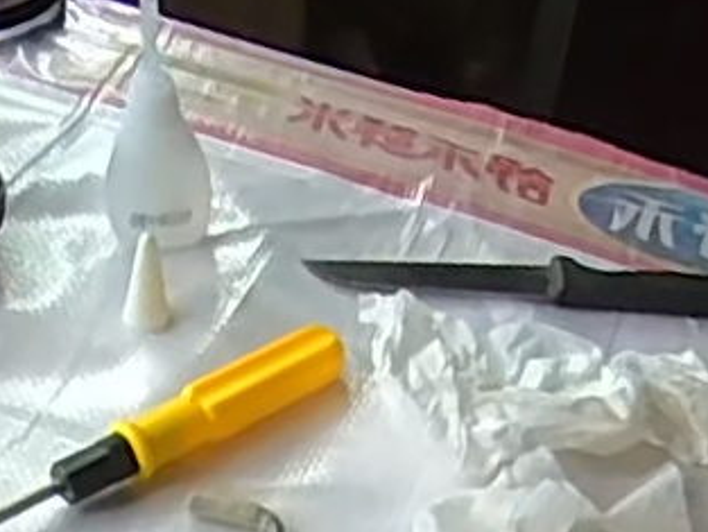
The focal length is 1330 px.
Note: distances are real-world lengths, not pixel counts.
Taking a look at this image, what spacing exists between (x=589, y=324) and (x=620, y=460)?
6.4 cm

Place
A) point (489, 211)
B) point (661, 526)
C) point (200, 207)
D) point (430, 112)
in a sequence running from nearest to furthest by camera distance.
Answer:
point (661, 526), point (200, 207), point (489, 211), point (430, 112)

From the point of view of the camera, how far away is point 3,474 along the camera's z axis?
377mm

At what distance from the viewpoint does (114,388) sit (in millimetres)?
416

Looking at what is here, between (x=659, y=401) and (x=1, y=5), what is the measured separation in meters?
0.340

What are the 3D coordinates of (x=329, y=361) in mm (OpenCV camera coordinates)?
(-8, 30, 416)

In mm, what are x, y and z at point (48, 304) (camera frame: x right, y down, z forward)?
(-102, 13, 443)

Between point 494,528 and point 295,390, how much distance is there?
3.19 inches

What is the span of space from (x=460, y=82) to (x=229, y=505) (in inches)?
83.80

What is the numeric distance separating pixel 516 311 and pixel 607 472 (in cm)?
7.5

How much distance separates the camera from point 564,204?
520 mm

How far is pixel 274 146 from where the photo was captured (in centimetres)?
52.9

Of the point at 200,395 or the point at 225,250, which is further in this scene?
the point at 225,250

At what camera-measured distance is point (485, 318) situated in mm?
457

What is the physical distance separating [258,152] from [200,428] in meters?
0.170

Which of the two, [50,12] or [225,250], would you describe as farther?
[50,12]

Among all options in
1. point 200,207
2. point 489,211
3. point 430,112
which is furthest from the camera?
point 430,112

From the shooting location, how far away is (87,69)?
553 mm

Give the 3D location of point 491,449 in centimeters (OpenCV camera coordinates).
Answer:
(4.0, 5.3, 38.1)

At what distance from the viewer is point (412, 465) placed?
1.256ft

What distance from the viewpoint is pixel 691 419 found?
0.414 m

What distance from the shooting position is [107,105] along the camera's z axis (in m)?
0.539
